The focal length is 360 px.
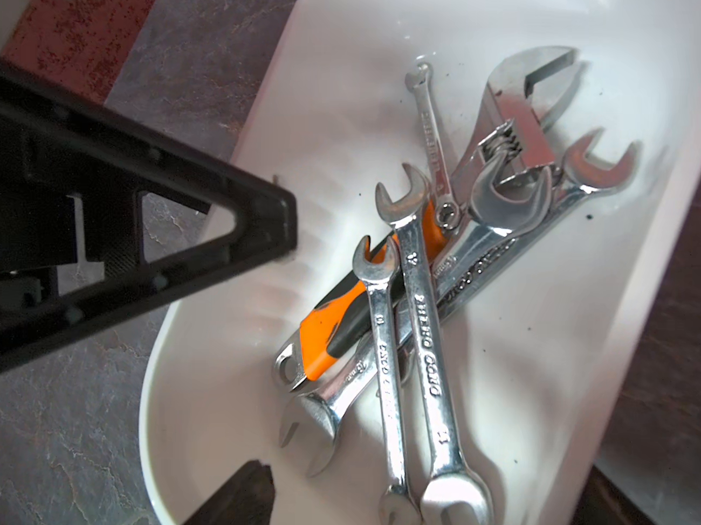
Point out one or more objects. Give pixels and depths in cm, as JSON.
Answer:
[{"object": "orange-and-black handle", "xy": [331, 323], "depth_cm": 17.9}, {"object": "smaller chrome wrench", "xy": [387, 373], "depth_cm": 15.6}, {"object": "long chrome double open-ended wrench", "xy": [427, 351], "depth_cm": 14.9}]

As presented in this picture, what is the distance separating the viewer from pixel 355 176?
0.659 feet

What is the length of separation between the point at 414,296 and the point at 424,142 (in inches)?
3.08

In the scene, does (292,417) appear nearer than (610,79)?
No

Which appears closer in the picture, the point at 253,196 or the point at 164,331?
the point at 253,196

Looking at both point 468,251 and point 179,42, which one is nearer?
point 468,251

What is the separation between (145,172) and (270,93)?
0.333 feet

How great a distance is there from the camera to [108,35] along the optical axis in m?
0.486

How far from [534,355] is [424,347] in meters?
0.045

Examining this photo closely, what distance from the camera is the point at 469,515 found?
135 mm

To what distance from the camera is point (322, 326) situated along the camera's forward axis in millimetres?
182

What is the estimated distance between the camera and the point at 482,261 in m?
0.148

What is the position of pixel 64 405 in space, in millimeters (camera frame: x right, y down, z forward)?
(-241, 116, 353)

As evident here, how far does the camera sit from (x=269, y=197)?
9.6cm

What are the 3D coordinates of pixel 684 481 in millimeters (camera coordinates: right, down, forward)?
(108, 67, 99)

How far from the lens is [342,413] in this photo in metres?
0.174

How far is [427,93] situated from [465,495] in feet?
0.576

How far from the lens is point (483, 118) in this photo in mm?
164
